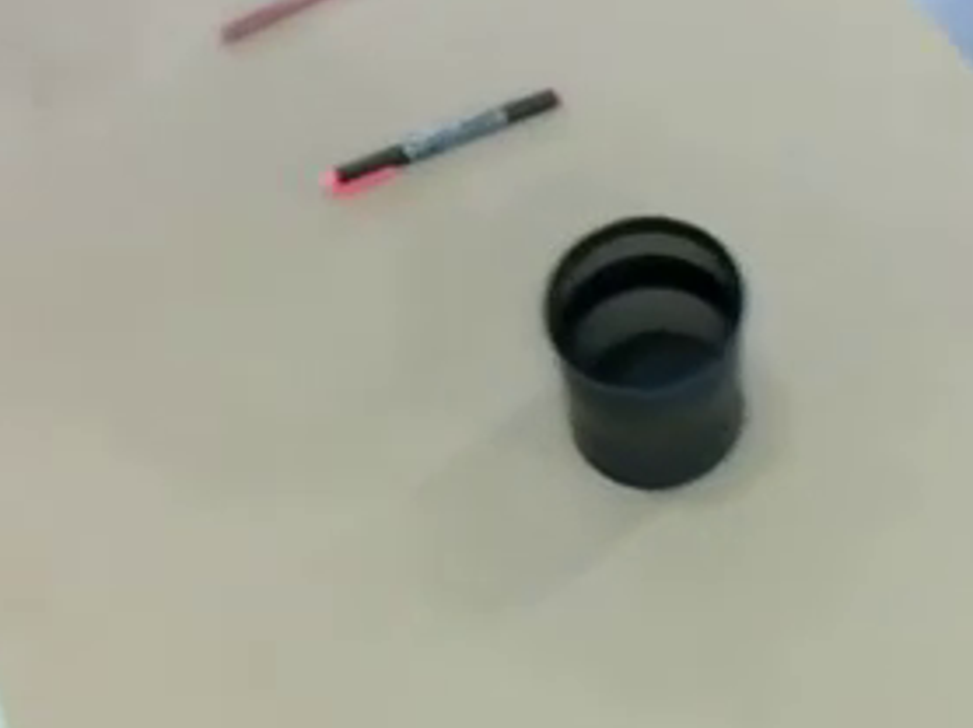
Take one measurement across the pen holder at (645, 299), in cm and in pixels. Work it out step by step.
Physical size ≈ 11.9 cm
Edge pixels: (644, 218), (644, 488)
Apparent size = 488 - 218 = 270 px
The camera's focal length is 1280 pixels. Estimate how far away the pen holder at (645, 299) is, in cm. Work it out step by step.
Depth = focal length * physical size / apparent size = 1280 * 11.9 / 270 = 56.4 cm
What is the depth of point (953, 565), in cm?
54.6
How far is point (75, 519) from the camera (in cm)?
61.2
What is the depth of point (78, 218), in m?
0.686
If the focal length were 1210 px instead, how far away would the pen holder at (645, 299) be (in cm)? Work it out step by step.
Depth = focal length * physical size / apparent size = 1210 * 11.9 / 270 = 53.3 cm
